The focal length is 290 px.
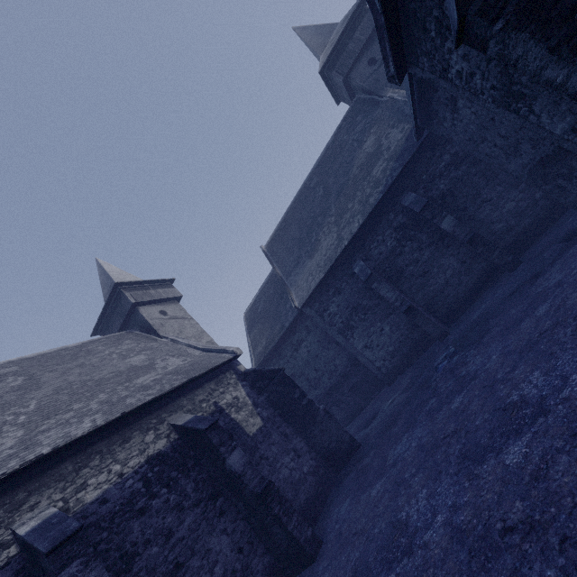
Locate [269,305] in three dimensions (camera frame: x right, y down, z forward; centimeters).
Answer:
(-150, 129, 2238)

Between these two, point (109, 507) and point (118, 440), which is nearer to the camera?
point (109, 507)

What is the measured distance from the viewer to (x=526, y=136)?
9.08 m

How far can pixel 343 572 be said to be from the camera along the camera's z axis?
6391mm

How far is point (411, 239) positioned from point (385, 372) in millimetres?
7644

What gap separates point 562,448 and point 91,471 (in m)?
10.3

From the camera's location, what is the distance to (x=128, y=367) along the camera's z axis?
12.7 meters

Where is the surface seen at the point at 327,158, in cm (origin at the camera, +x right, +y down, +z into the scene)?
(272, -905, 2003)

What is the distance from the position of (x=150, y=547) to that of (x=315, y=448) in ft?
23.5

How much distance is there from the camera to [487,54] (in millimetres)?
4336

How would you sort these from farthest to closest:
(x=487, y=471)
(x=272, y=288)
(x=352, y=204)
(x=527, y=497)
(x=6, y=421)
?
(x=272, y=288) > (x=352, y=204) > (x=6, y=421) > (x=487, y=471) > (x=527, y=497)

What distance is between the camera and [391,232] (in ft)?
51.5

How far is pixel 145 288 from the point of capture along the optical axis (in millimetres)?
18328

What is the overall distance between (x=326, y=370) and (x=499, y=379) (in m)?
12.8

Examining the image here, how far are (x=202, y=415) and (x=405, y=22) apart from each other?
13.2 metres

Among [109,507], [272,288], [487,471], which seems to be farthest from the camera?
[272,288]

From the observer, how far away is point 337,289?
1739cm

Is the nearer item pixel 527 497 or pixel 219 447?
pixel 527 497

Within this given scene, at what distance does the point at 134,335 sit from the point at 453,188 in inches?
736

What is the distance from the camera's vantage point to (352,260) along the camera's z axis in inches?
662

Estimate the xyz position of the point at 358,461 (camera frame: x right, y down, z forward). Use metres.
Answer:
(2.76, 6.82, 11.39)

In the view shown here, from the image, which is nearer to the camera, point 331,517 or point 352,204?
point 331,517

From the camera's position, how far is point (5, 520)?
6332mm
